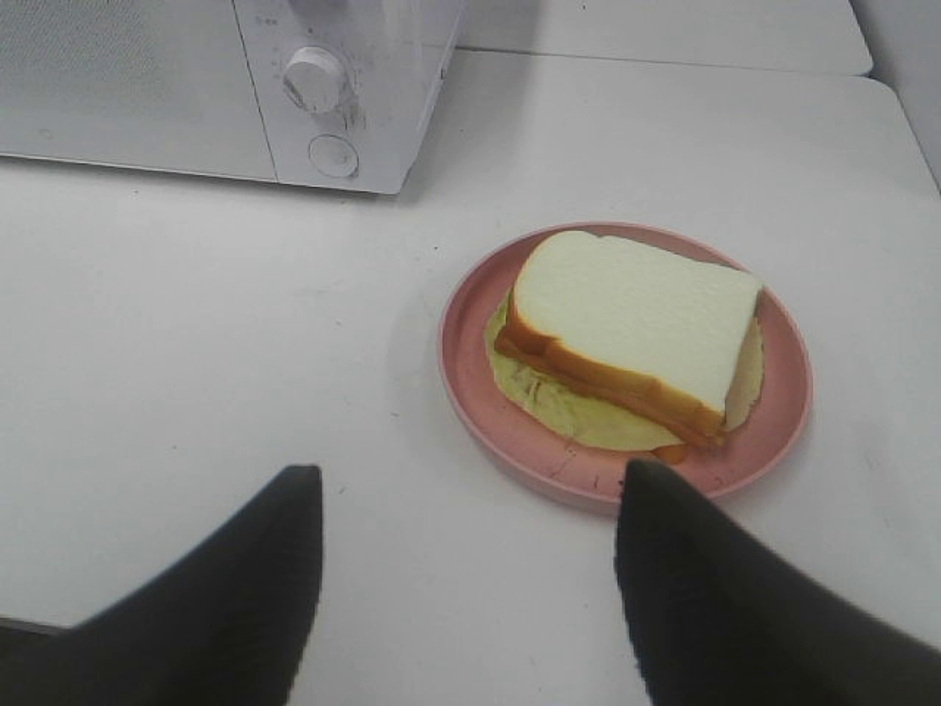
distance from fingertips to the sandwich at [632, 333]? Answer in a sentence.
That's about 289 mm.
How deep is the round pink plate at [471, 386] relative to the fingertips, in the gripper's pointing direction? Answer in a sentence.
That'd be 277 mm.
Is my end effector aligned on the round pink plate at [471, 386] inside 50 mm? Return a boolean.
False
